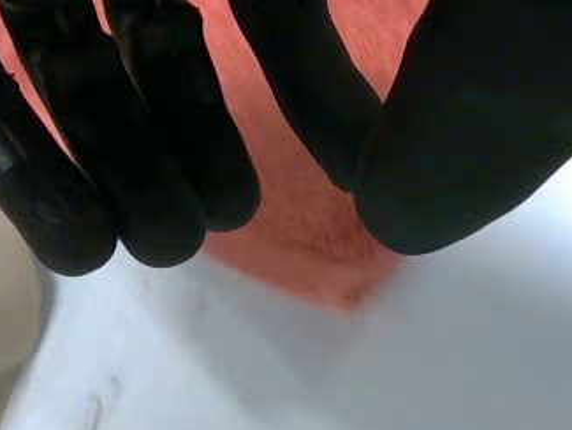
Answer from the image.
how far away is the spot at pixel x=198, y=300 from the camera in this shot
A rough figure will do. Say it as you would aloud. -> Twenty-one centimetres
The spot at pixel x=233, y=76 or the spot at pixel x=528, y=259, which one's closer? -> The spot at pixel x=528, y=259
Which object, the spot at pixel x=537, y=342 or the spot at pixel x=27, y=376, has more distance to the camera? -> The spot at pixel x=27, y=376
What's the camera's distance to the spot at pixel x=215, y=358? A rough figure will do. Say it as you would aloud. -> Twenty centimetres
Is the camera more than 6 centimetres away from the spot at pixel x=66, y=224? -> Yes
